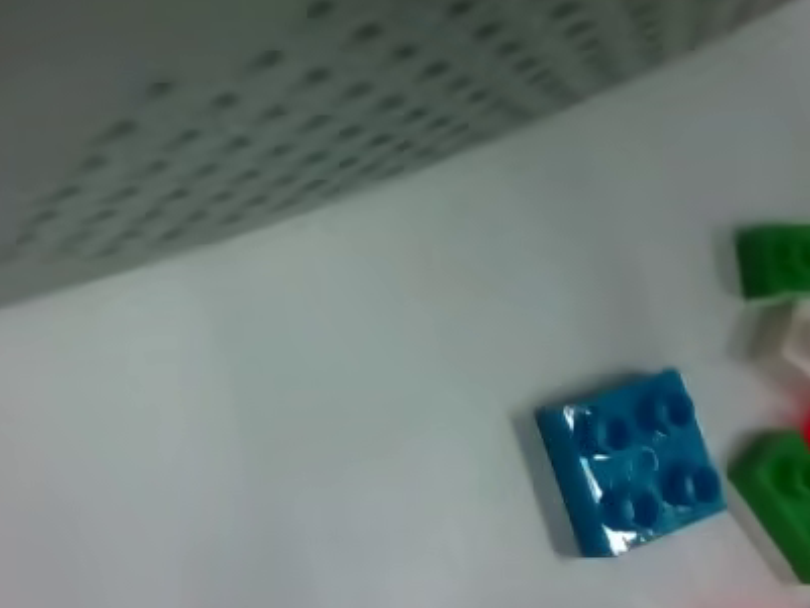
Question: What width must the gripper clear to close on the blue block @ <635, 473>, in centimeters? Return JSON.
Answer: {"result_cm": 3.2}

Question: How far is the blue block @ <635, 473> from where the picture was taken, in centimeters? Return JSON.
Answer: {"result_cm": 24.5}

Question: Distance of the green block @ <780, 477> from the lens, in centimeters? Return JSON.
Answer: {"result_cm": 26.1}

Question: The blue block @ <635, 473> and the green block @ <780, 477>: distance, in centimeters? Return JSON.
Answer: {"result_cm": 3.9}

